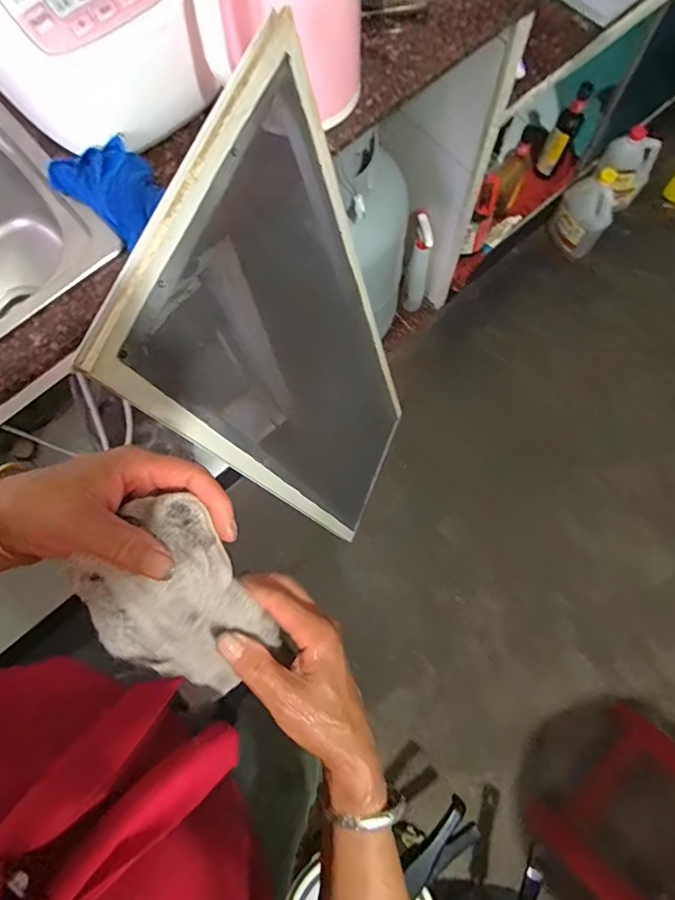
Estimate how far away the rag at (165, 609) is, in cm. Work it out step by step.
Opposite edges: (120, 508), (233, 689)
Actual span ≈ 14.0 cm
Span in the image = √((233 - 120)² + (689 - 508)²) = 213 px
Focal length ≈ 490 px
Depth = focal length · actual span / span in the image = 490 · 14.0 / 213 = 32.2 cm
